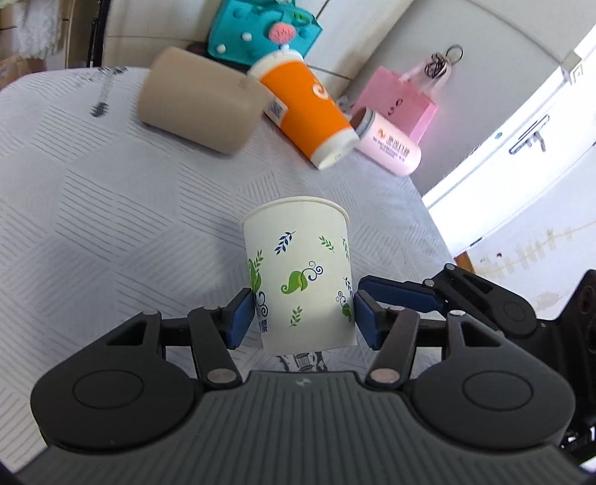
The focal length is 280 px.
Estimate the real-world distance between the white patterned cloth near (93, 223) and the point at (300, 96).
About 23.6cm.
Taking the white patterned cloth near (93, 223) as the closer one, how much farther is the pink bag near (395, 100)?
About 75.0cm.
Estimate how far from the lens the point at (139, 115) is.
About 19.8cm.
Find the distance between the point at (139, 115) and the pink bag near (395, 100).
About 94.1cm.
